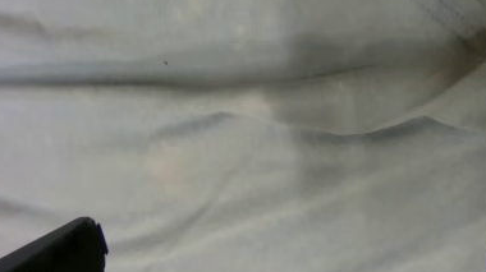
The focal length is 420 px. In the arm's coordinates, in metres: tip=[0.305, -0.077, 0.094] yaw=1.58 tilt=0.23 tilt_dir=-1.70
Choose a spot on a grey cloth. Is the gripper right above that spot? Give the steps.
Grey cloth: at (273, 78)
Spot straight below the gripper: (348, 83)
Gap right in the image: about -0.035 m
Gap up in the image: about -0.002 m
Image right, in the arm's axes = (cos(yaw), sin(yaw)) = (cos(1.58), sin(1.58)) = (-0.009, 1.000)
Image up, in the arm's axes = (-sin(yaw), cos(yaw)) = (-1.000, -0.009)
Move = gap right * image right + gap up * image up = -0.035 * (-0.009, 1.000) + (-0.002) * (-1.000, -0.009) = (0.002, -0.035) m
Goal = tip + move = (0.305, -0.077) + (0.002, -0.035) = (0.307, -0.112) m
Distance to move = sqrt(0.002^2 + (-0.035)^2) = 0.035 m
Lined up (within 0.02 m)? 0.035 >= 0.02, so no
